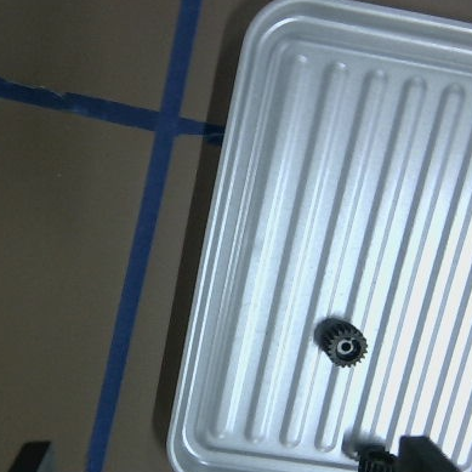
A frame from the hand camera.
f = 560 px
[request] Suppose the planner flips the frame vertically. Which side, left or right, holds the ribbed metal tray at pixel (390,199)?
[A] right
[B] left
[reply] A
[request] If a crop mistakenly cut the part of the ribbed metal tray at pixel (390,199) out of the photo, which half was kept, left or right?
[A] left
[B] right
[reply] A
